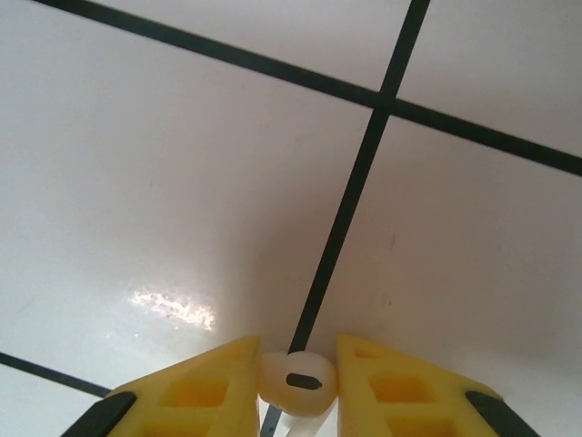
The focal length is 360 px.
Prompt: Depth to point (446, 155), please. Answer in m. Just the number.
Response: 0.083

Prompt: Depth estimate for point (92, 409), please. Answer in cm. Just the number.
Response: 5.9

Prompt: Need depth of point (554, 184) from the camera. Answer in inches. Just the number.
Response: 3.2

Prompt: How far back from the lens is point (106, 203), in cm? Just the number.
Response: 9.3

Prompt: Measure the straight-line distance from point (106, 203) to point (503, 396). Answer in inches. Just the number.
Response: 4.6

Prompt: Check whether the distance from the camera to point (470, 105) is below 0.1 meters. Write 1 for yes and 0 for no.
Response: 1

